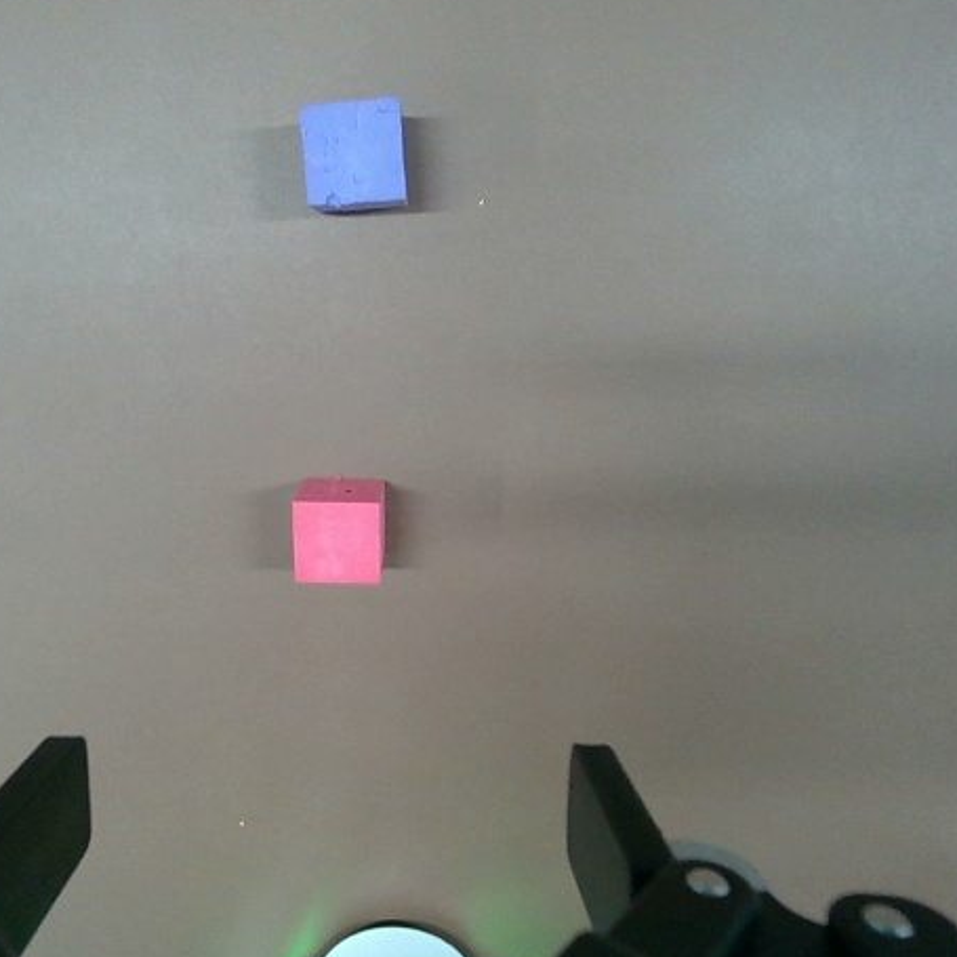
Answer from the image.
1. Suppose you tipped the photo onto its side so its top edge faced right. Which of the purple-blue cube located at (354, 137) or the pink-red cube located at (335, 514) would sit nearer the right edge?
The purple-blue cube.
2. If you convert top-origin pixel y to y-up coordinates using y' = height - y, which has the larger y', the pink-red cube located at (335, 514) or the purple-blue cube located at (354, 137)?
The purple-blue cube.
